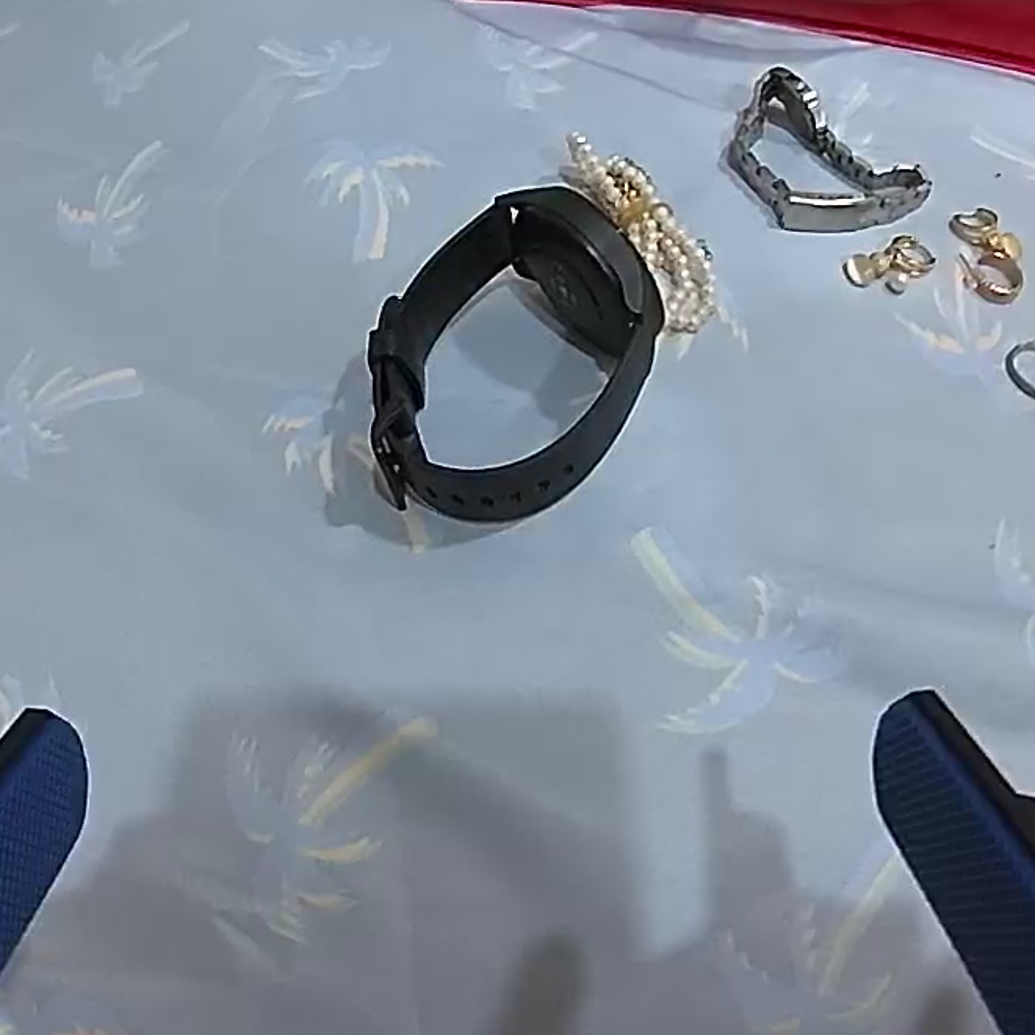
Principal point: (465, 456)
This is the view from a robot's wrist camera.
Provide the 3D position vector of the black watch in the camera's frame, axes x forward, y left, z up, in inches.
Answer:
(8.8, -0.8, 1.7)
